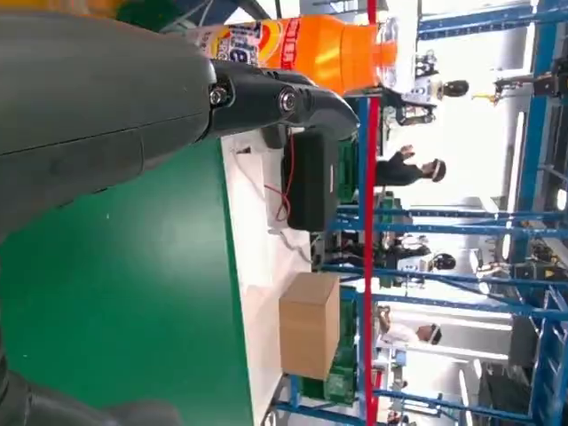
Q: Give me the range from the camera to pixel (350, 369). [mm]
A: 2770 mm
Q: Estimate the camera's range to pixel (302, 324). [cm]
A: 96.6 cm
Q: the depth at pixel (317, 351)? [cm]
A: 97.0 cm
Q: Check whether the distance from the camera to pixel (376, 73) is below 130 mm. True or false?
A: false
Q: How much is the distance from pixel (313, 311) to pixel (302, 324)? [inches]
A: 1.9 in
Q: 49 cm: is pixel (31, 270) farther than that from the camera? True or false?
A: false
